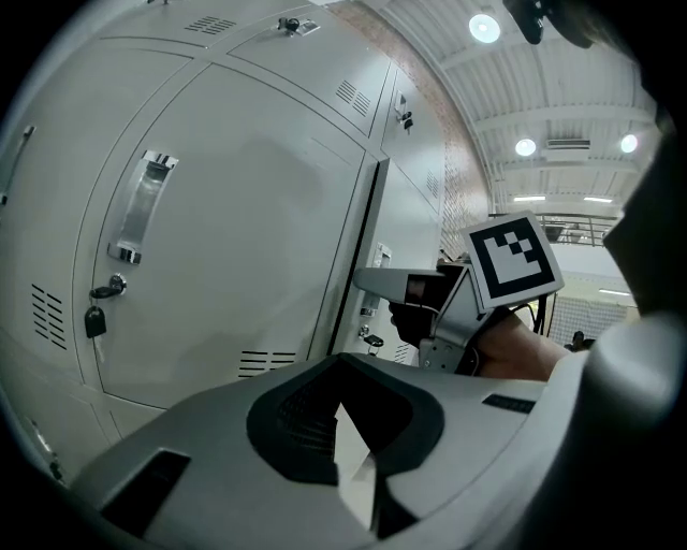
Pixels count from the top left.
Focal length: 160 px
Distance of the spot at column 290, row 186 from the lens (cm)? 16.6
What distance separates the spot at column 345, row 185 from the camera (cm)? 20.9
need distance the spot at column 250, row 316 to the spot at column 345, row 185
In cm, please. 20.3
